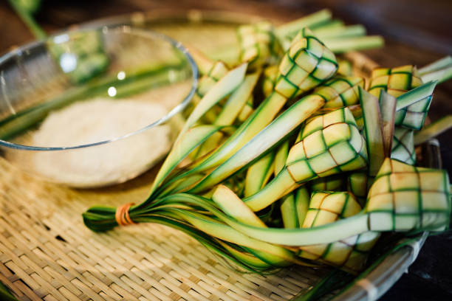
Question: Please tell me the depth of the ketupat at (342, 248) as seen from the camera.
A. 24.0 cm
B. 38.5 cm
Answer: B

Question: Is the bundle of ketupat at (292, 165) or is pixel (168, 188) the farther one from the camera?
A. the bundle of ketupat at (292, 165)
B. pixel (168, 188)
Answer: B

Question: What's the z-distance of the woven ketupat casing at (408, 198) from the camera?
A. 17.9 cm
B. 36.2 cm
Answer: B

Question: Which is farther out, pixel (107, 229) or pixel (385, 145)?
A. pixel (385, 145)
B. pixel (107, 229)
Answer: B

